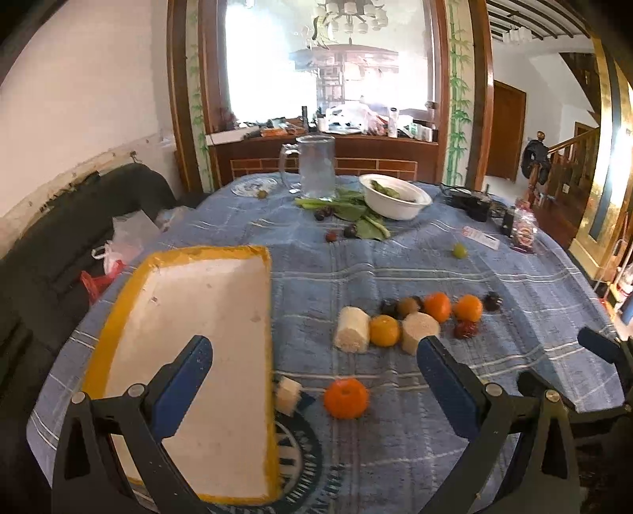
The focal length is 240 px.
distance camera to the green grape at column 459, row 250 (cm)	34.0
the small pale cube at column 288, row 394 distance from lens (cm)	16.9
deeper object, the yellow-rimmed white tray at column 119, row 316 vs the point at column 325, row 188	point at column 325, row 188
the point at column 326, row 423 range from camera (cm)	16.8
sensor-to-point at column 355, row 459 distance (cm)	14.0
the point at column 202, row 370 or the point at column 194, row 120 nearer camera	point at column 202, row 370
